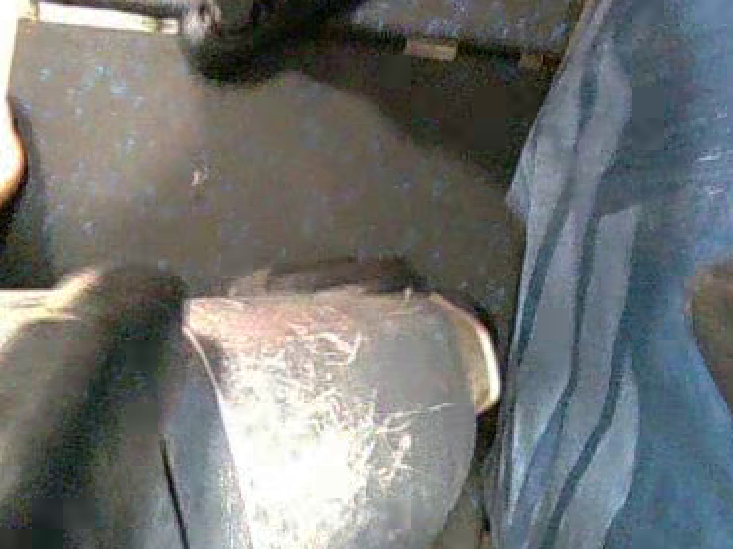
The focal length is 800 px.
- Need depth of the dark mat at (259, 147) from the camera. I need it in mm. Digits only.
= 646
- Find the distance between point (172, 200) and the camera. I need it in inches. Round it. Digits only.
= 26
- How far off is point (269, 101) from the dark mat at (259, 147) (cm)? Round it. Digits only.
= 4
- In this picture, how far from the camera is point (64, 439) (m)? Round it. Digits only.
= 0.06
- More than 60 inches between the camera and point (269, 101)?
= No.
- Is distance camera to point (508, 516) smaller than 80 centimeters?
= Yes.
